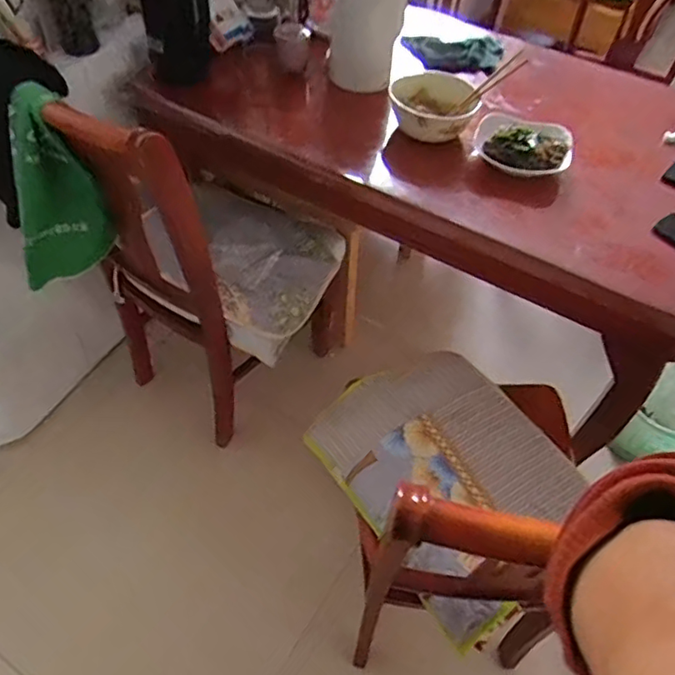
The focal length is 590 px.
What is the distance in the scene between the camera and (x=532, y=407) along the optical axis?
114.3 cm

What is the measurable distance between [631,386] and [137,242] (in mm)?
944

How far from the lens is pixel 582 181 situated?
110.7 centimetres

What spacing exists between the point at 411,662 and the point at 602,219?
0.941 meters

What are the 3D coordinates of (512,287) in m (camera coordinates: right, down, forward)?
(0.312, -0.090, 1.050)

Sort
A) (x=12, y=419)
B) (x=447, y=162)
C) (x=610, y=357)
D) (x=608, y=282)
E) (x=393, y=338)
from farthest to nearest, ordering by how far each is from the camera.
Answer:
1. (x=393, y=338)
2. (x=12, y=419)
3. (x=447, y=162)
4. (x=610, y=357)
5. (x=608, y=282)

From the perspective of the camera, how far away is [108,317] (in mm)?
1517

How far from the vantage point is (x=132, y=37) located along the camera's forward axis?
124.7 cm

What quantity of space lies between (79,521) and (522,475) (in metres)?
1.065

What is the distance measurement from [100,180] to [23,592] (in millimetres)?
956

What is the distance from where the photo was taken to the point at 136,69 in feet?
4.056

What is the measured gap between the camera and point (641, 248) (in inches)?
39.62

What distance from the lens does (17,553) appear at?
1.372m

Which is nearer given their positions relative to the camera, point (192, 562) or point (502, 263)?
point (502, 263)

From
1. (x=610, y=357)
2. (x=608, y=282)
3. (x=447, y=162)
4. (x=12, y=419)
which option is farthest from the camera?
(x=12, y=419)

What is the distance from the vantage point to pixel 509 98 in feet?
4.158

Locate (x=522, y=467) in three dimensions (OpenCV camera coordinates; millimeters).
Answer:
(318, 224, 1015)

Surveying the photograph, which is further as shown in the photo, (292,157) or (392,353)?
(392,353)

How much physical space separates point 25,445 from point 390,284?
3.917ft

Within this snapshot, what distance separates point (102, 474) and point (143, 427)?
0.493 feet

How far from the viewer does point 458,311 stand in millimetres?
1902

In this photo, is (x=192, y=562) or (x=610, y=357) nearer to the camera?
(x=610, y=357)

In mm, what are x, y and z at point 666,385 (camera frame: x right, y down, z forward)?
(823, 120, 1476)
